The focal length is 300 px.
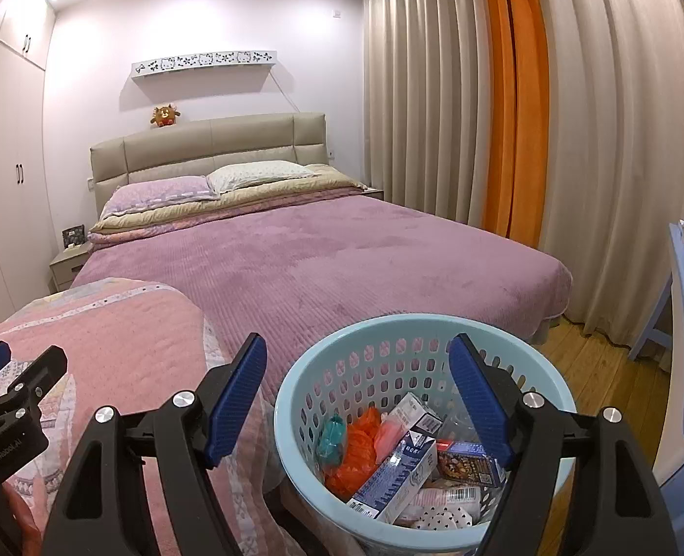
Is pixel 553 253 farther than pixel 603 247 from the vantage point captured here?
Yes

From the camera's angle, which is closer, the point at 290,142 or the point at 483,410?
the point at 483,410

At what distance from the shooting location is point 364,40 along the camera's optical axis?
219.3 cm

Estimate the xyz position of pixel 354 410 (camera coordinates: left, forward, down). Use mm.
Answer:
(-14, 364, 172)

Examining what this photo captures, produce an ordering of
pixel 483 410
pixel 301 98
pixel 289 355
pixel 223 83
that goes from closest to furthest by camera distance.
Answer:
pixel 483 410
pixel 289 355
pixel 223 83
pixel 301 98

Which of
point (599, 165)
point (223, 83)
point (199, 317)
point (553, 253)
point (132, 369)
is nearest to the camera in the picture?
point (132, 369)

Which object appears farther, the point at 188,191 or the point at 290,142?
the point at 290,142

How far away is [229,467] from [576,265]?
1.764 m

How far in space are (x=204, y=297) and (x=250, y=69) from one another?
214.3cm

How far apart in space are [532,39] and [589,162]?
80.5 centimetres

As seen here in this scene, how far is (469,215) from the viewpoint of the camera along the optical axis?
1.807 m

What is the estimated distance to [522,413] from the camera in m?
0.071

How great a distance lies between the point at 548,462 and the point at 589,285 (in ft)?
5.736

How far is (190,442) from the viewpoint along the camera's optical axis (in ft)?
0.218

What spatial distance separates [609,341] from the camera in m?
1.156

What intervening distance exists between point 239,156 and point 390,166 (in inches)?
49.26

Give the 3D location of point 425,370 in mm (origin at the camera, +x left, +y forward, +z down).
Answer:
(-109, 373, 122)

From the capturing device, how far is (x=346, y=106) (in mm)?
2499

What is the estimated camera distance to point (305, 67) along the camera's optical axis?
2.175 meters

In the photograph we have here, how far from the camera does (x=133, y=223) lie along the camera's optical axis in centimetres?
132.5

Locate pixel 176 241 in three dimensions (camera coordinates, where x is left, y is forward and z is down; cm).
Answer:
(77.9, 126.3, -16.3)

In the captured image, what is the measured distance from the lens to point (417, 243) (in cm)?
108.4

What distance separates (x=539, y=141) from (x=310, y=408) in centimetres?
173.5
